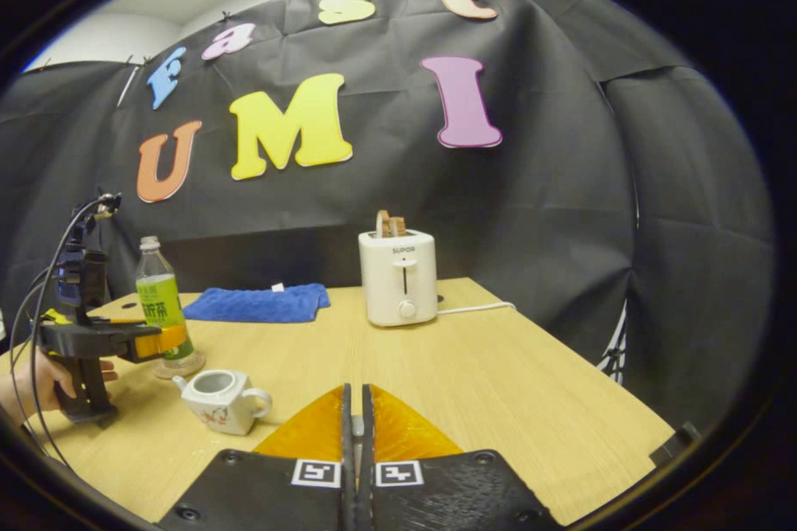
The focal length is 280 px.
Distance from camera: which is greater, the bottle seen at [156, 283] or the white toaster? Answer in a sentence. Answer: Comparing the white toaster and the bottle seen at [156, 283], the more distant object is the white toaster.
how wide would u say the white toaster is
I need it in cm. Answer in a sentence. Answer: Side to side, the width of the white toaster is about 12.2 cm.
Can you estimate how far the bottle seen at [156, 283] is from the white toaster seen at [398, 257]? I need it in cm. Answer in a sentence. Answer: The white toaster seen at [398, 257] and the bottle seen at [156, 283] are 35.6 cm apart.
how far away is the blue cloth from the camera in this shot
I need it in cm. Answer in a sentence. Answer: The blue cloth has a depth from the camera of 57.1 cm.
